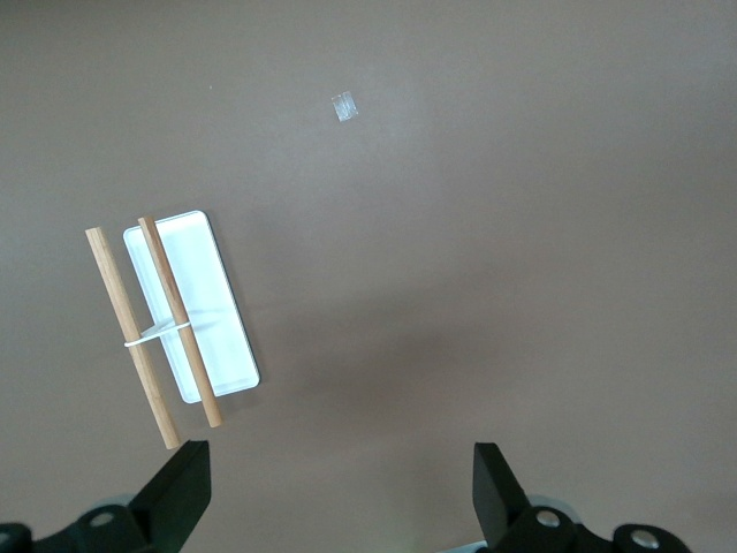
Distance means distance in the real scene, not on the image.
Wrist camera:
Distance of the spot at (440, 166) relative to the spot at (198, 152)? Roughly 29.9 centimeters in a straight line.
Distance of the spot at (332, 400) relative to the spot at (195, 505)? Roughly 47.7 centimeters in a straight line.
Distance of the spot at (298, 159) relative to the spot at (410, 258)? Roughly 18.7 centimeters in a straight line.
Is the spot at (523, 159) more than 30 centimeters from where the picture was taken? Yes.
